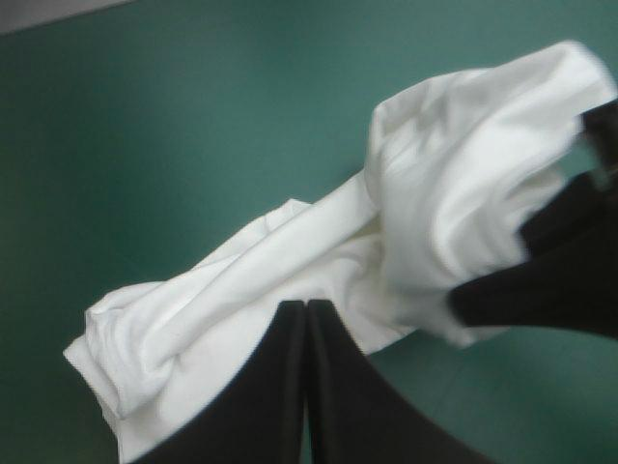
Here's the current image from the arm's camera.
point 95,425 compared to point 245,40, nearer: point 95,425
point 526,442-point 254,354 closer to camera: point 254,354
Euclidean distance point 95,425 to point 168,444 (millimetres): 355
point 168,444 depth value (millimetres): 63
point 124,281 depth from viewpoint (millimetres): 393
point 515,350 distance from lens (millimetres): 392
